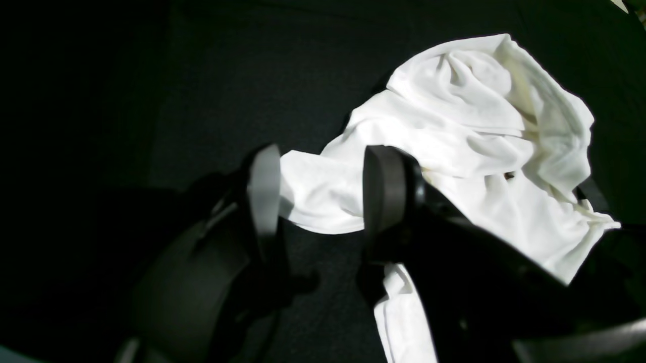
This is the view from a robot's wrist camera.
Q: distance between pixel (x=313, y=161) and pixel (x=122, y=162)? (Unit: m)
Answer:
0.137 m
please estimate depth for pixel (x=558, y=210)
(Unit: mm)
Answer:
241 mm
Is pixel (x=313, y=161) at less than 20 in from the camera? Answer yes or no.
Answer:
Yes
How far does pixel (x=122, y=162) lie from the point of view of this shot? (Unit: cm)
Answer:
19.6 cm
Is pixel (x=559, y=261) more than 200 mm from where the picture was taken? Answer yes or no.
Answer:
Yes
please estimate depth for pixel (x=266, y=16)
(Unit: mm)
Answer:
284 mm
